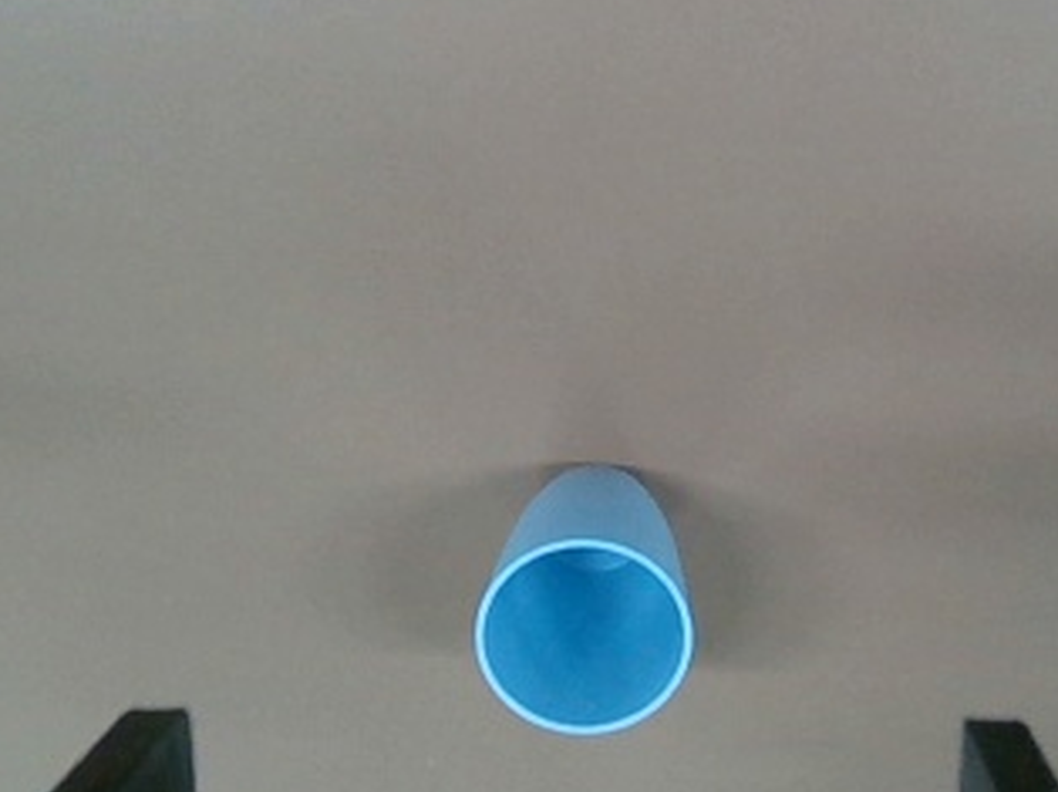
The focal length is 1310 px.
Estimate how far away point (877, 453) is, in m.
0.568
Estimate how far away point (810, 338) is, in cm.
55.6
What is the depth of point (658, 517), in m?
0.551
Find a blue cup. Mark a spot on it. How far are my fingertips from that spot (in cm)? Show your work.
Where the fingertips would meet: pixel (589, 749), depth: about 16.4 cm
Blue cup: pixel (581, 631), depth: about 54.4 cm
Ahead = object depth - fingertip depth = 54.4 - 16.4 = 38.0 cm
Right of the fingertips: about -2.9 cm
Down from the fingertips: about 8.9 cm
Distance = sqrt(ahead^2 + right^2 + down^2) = sqrt(38.0^2 + (-2.9)^2 + 8.9^2) = 39.1 cm
